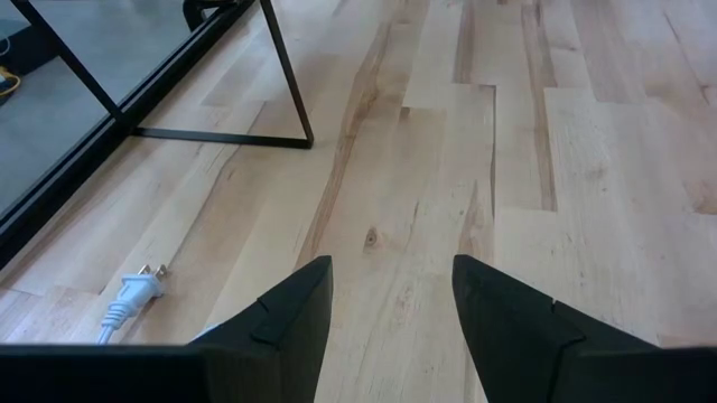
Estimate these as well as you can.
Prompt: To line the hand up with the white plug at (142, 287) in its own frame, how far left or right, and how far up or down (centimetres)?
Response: 15.2 cm left and 7.4 cm down

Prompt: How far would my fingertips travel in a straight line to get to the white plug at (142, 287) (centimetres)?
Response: 19.9 cm

